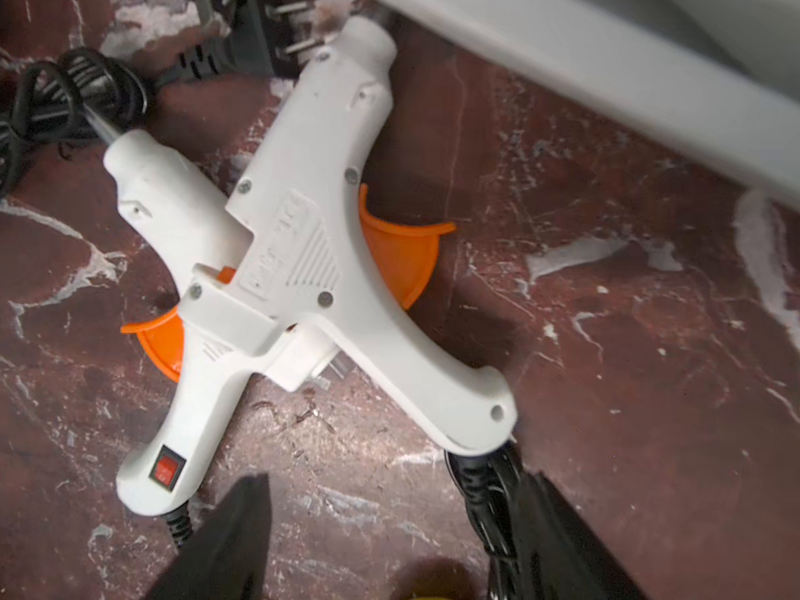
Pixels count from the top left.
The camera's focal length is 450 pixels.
Q: fingertips to the white glue gun at (288, 298), full move in tool frame pls
[millimeters]
A: left: 31 mm, up: 14 mm, forward: 50 mm
